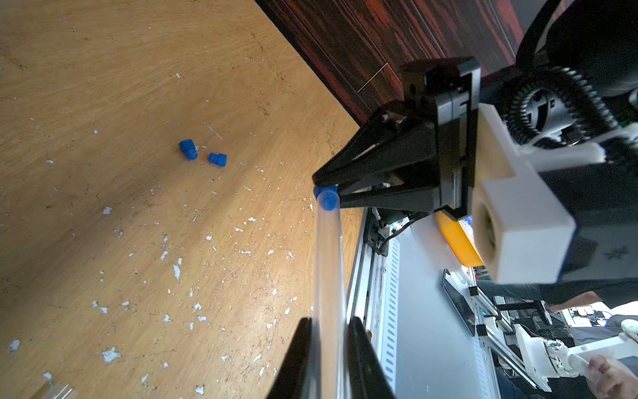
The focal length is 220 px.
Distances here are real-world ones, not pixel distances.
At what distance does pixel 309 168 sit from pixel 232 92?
0.598 feet

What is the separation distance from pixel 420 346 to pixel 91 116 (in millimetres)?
605

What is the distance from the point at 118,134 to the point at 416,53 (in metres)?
0.62

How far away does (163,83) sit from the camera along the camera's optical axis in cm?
30.3

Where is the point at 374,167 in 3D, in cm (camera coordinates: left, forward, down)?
(-3.2, 14.9, -2.1)

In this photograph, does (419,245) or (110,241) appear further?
(419,245)

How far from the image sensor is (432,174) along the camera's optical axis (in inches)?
5.83

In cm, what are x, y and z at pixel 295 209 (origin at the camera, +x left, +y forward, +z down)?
(5.3, 37.8, 1.2)

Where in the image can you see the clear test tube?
(330,262)

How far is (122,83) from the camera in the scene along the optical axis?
0.27 meters

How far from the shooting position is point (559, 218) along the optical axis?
7.6 cm

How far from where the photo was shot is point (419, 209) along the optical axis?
0.16m

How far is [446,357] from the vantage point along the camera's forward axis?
50.4cm

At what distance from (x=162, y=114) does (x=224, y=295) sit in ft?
0.74

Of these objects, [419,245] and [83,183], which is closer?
[83,183]

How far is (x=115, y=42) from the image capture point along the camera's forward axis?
11.04 inches

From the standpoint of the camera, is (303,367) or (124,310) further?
(124,310)

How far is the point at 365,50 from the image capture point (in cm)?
59.0
